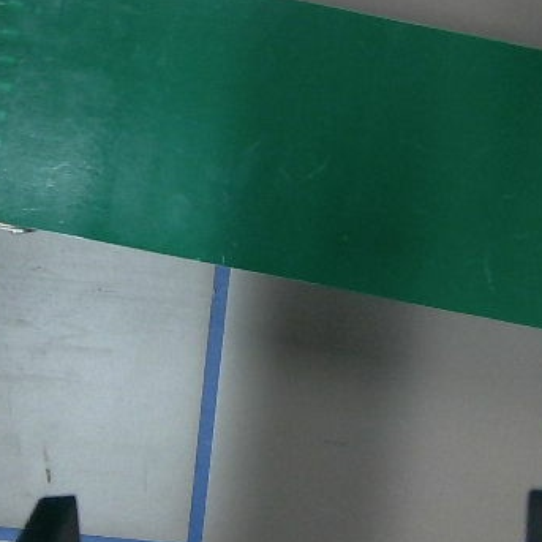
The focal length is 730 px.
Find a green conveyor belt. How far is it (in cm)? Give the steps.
Location: (33, 89)
Edge pixels: (279, 273), (331, 8)
Apparent span = sqrt((331 - 279)^2 + (273 - 8)^2) = 270 px
Real span: about 14.6 cm
Depth = focal length * real span / apparent span = 730 * 14.6 / 270 = 39.5 cm
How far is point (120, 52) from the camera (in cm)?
39.3
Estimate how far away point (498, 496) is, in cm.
49.5
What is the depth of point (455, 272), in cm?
40.8
